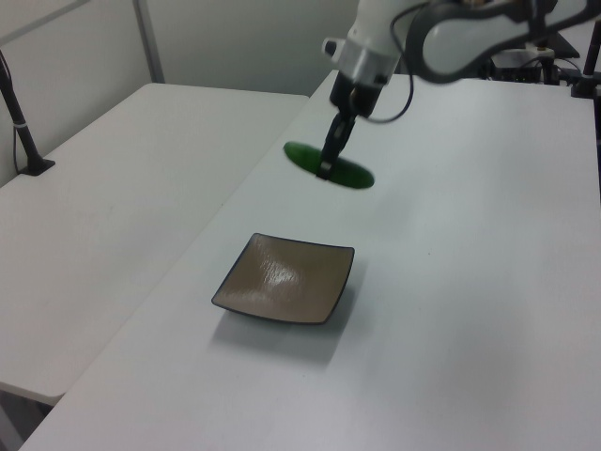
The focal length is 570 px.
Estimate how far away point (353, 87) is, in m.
0.887
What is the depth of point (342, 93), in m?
0.896
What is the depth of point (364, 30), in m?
0.842
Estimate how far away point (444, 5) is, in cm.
77.7
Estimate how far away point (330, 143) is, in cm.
90.8
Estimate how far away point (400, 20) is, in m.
0.823
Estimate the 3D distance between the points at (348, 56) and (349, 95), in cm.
5.8
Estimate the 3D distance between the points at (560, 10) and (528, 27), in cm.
4.2
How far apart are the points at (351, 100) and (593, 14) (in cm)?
34.4
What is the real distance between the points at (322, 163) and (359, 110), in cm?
11.2
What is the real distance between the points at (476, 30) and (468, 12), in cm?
2.6
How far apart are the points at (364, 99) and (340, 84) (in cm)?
4.5
